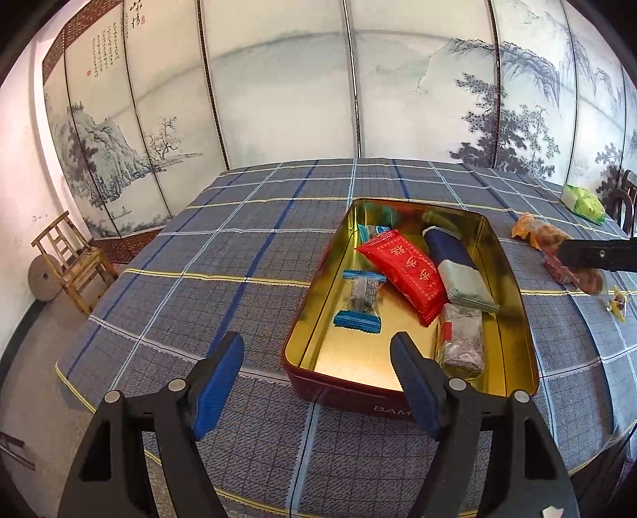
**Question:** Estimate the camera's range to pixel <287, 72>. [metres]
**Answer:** From the lens, pixel <287, 72> is about 0.593 metres away.

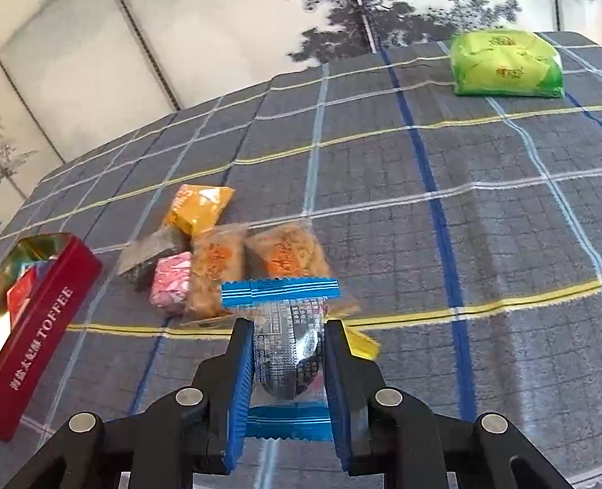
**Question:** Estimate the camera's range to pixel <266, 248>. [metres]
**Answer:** From the lens, pixel <266, 248> is about 0.251 metres away.

